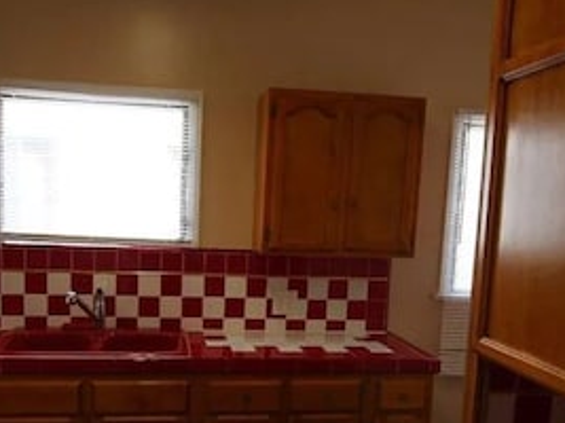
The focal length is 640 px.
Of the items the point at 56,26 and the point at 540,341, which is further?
the point at 56,26

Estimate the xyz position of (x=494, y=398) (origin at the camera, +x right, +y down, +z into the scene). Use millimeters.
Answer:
(514, 458, 1529)

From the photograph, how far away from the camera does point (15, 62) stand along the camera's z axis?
2.93 metres

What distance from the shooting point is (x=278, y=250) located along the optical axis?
9.39 feet

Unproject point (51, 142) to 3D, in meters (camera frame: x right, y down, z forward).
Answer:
(-1.07, -0.31, 2.98)

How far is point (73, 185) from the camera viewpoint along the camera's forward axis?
2991 mm

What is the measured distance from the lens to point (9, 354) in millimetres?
2454

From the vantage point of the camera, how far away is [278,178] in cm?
284

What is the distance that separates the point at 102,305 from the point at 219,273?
1.88ft

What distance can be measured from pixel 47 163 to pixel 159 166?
0.52 metres

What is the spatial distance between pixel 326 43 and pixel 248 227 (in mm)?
949

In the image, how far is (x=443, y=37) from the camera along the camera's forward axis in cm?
331

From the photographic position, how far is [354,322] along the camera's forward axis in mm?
3207

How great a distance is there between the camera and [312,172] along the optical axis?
2870 millimetres

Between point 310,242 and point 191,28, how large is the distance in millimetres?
1131

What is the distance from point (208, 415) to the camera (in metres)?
2.54

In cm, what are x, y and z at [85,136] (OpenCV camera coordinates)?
(-92, -34, 301)

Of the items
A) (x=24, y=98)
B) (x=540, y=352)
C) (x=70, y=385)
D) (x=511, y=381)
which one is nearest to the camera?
(x=540, y=352)

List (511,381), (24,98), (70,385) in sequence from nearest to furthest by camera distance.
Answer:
(511,381) → (70,385) → (24,98)

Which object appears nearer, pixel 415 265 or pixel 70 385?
pixel 70 385

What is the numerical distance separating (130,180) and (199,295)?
2.08 feet

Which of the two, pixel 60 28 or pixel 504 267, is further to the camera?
pixel 60 28

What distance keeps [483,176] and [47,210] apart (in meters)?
2.14
